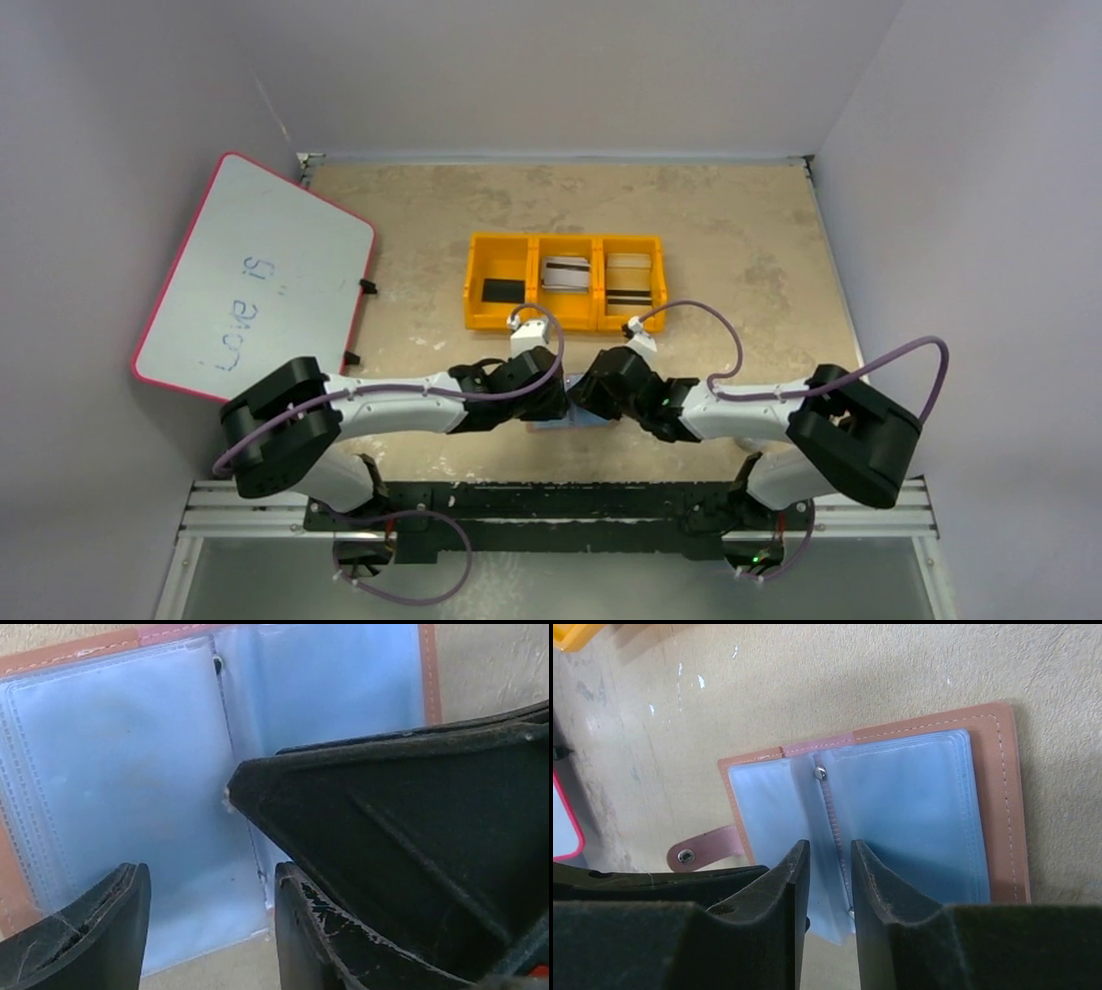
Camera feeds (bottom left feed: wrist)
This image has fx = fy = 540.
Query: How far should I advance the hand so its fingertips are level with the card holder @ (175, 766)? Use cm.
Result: about 3.2 cm
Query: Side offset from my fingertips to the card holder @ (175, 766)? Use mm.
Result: left: 11 mm
